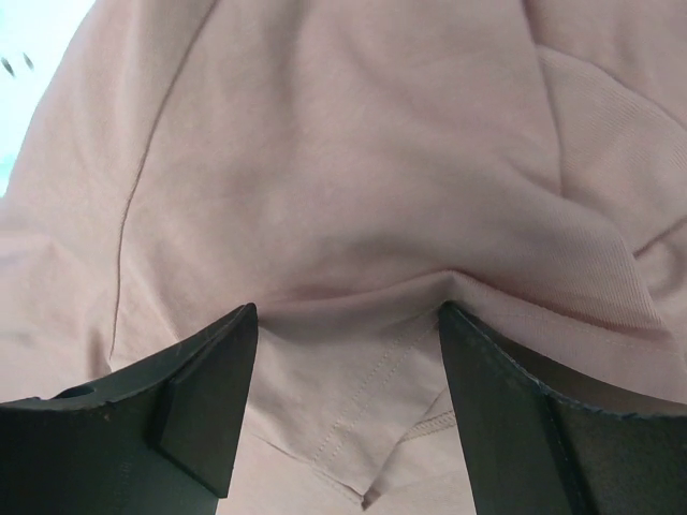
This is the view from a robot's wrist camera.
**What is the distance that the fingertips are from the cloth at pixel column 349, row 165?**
5.1 centimetres.

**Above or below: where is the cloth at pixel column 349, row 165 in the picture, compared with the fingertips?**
Above.

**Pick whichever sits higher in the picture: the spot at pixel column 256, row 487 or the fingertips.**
The fingertips.

